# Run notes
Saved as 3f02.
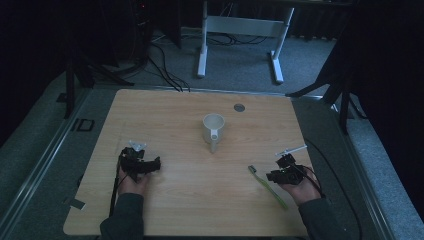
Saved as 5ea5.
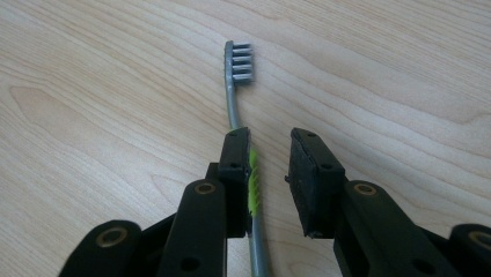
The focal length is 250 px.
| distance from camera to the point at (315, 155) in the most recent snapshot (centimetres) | 8.3 |
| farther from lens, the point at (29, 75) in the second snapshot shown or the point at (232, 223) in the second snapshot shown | point at (29, 75) in the second snapshot shown |
